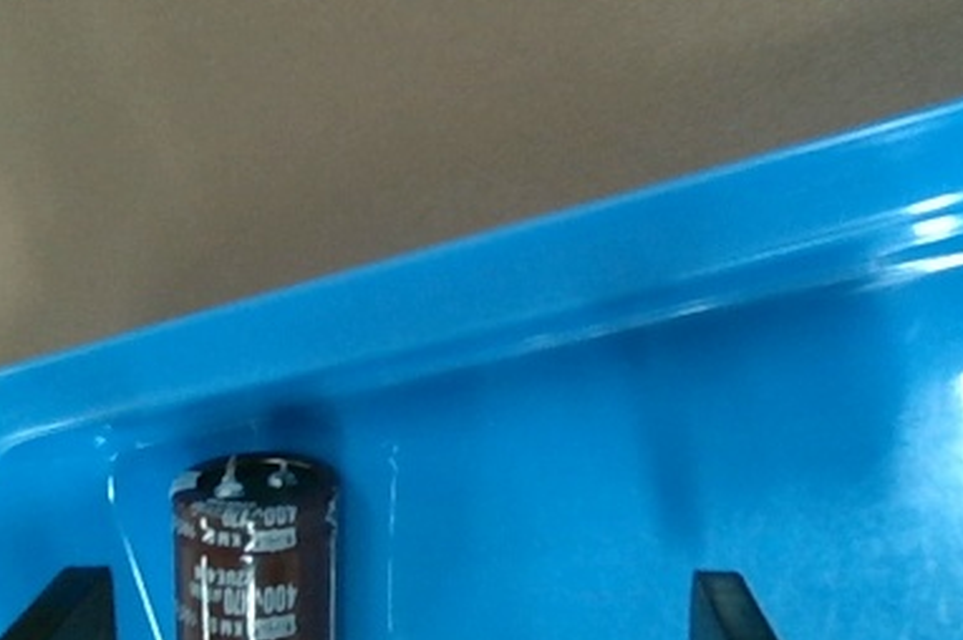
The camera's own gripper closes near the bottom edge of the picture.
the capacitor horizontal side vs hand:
Left
